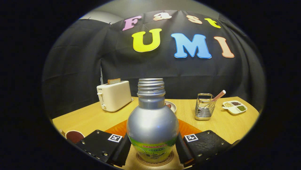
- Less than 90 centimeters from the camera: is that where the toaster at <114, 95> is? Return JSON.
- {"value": true}
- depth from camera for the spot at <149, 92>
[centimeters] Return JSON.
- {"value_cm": 7.7}
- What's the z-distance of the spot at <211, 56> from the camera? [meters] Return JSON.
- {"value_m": 0.425}
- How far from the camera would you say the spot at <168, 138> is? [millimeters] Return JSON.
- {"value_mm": 65}
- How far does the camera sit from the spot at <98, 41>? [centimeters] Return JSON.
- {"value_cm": 66.1}
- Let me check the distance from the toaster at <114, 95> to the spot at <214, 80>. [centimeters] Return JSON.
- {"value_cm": 69.3}
